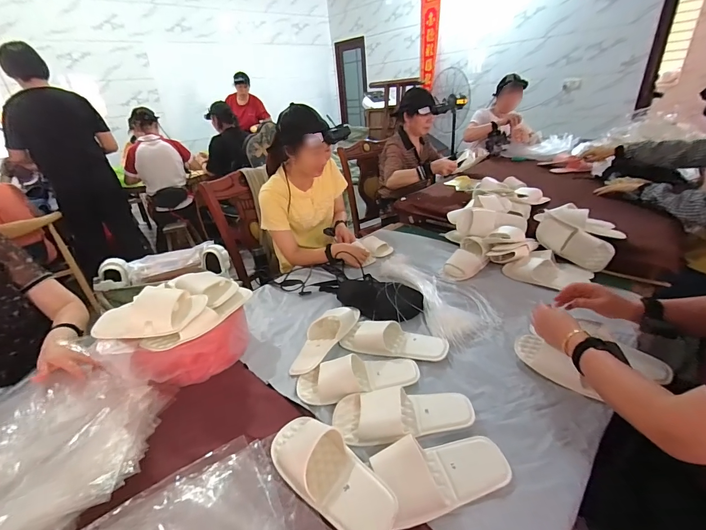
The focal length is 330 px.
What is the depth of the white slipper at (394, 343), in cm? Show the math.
Edge pixels: (345, 335), (449, 347)
Actual size across the view ~ 26.3 cm
Size in the image = sqrt((449 - 345)**2 + (347 - 335)**2) = 105 px
Depth = focal length * actual size / size in the image = 330 * 26.3 / 105 = 82.7 cm
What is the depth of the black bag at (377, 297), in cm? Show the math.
Edge pixels: (320, 282), (421, 312)
Actual size across the view ~ 31.9 cm
Size in the image = sqrt((421 - 320)**2 + (312 - 282)**2) = 105 px
Depth = focal length * actual size / size in the image = 330 * 31.9 / 105 = 100.3 cm
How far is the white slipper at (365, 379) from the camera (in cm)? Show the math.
Edge pixels: (295, 391), (415, 362)
Actual size across the view ~ 27.4 cm
Size in the image = sqrt((415 - 295)**2 + (391 - 362)**2) = 123 px
Depth = focal length * actual size / size in the image = 330 * 27.4 / 123 = 73.5 cm
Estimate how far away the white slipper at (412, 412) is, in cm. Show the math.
Edge pixels: (332, 424), (469, 400)
Actual size across the view ~ 27.4 cm
Size in the image = sqrt((469 - 332)**2 + (424 - 400)**2) = 139 px
Depth = focal length * actual size / size in the image = 330 * 27.4 / 139 = 65.1 cm
